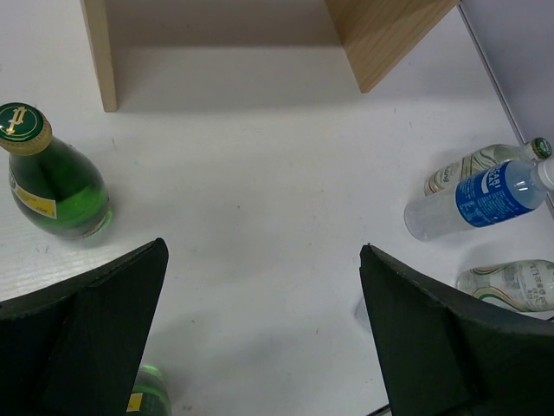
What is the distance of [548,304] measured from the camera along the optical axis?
15.67 inches

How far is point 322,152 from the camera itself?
49.1cm

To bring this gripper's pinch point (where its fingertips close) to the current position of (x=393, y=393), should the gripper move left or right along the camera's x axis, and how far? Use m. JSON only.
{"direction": "right", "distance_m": 0.043}

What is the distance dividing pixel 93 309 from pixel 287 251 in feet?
1.129

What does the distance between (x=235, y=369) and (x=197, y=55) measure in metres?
0.404

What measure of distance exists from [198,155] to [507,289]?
1.398 feet

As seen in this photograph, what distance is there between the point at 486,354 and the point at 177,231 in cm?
36.0

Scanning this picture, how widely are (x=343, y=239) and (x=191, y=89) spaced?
0.933ft

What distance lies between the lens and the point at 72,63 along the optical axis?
399 millimetres

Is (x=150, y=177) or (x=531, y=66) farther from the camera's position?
(x=531, y=66)

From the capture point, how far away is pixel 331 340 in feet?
1.364

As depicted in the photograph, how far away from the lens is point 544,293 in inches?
15.54

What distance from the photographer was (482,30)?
76.7cm

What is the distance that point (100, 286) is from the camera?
0.094 metres

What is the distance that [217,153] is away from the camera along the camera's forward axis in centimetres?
43.2

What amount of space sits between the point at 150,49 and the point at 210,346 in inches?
14.83

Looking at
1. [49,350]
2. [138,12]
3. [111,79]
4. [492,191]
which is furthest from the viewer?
[138,12]

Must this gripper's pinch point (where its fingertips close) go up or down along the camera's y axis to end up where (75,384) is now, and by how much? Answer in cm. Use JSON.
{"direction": "down", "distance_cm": 2.6}

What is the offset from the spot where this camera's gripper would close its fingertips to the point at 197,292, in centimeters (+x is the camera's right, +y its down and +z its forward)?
(-8.1, 7.4, 22.7)

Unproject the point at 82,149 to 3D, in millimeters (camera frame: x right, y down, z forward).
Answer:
(-216, -68, 376)

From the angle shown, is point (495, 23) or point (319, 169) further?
point (495, 23)

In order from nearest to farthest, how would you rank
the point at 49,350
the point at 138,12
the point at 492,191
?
the point at 49,350 → the point at 492,191 → the point at 138,12

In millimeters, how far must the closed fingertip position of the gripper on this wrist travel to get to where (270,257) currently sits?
271

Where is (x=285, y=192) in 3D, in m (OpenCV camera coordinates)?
(0.013, -0.023, 0.451)

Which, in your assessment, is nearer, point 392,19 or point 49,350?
point 49,350

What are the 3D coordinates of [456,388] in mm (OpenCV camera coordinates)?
(38, 37, 70)

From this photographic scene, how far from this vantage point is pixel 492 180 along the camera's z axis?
381 millimetres
